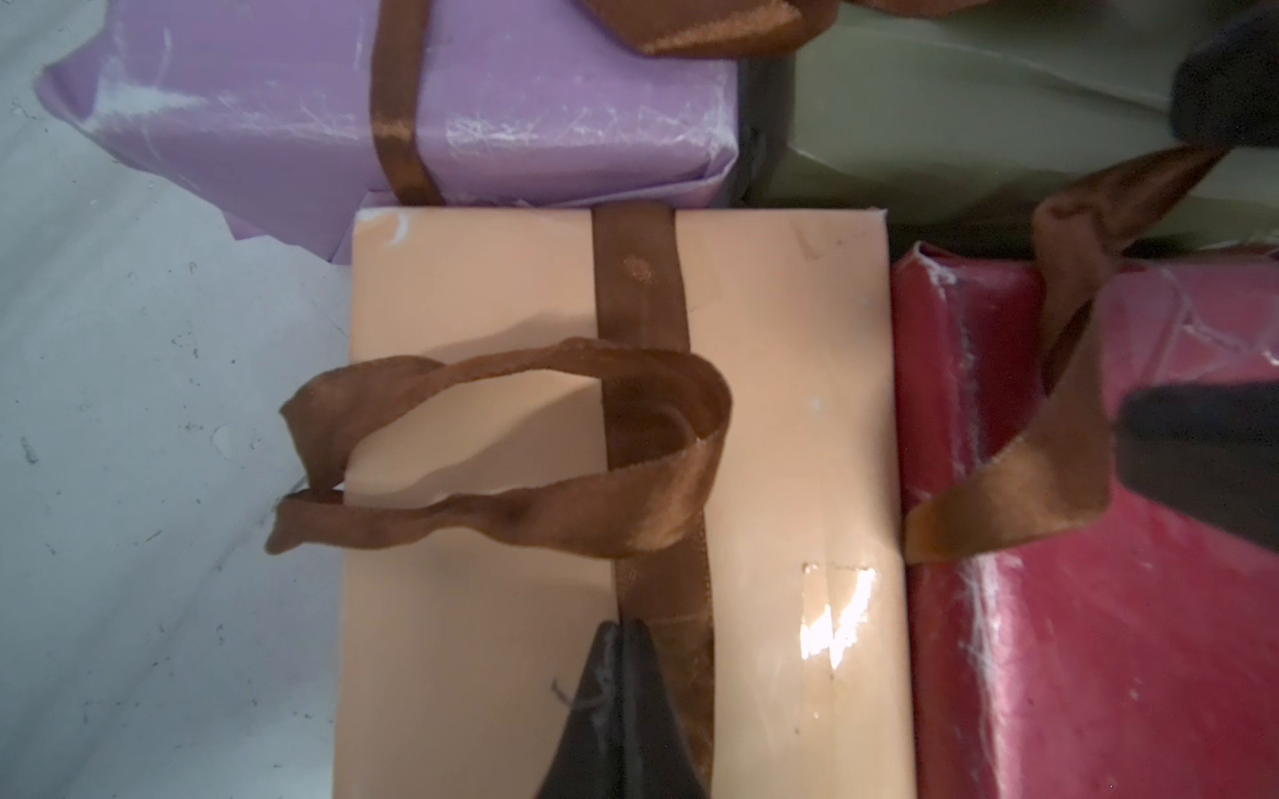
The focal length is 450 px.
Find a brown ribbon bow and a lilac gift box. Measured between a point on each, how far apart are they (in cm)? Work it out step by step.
Brown ribbon bow: pixel (1041, 489), depth ≈ 8.3 cm
Lilac gift box: pixel (220, 92), depth ≈ 8.9 cm
Difference across the image ≈ 17.4 cm
Depth difference = 8.9 - 8.3 = 0.6 cm
Straight-line distance = √(difference across the image² + depth difference²) = √(17.4² + 0.6²) = 17.4 cm
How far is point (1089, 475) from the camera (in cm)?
8.1
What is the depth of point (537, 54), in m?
0.09
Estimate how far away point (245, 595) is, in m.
0.15
